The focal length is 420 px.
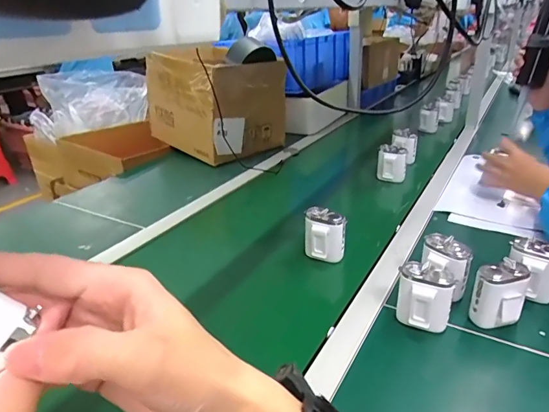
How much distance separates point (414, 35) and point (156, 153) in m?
2.050

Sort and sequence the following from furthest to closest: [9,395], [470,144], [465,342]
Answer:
[470,144], [465,342], [9,395]

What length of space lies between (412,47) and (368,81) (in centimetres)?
72.8

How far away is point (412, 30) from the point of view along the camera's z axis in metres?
2.460

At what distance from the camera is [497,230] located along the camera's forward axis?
0.780m

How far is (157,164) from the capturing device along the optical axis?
3.769ft

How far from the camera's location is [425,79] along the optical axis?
2282 mm

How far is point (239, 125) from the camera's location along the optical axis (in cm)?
113.3

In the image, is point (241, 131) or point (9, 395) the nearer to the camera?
point (9, 395)

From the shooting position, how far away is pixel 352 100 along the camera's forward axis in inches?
66.64

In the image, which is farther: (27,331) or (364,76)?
(364,76)

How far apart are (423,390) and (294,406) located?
0.294 metres

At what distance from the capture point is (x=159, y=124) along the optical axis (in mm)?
1285

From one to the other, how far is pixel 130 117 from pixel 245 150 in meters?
0.642

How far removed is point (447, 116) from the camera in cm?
147.2

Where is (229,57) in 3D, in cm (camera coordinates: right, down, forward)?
(-12.7, -42.1, 119.5)

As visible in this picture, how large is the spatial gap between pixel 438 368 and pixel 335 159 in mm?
843

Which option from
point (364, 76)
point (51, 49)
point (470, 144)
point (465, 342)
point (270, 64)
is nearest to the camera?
point (51, 49)

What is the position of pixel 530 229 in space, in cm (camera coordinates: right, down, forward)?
(48.6, 4.5, 77.5)

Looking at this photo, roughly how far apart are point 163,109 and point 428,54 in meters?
1.700

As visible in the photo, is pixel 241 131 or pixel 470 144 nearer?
pixel 241 131

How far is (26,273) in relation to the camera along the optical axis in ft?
0.680

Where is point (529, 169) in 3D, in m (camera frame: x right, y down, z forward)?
(0.524, -0.076, 0.840)
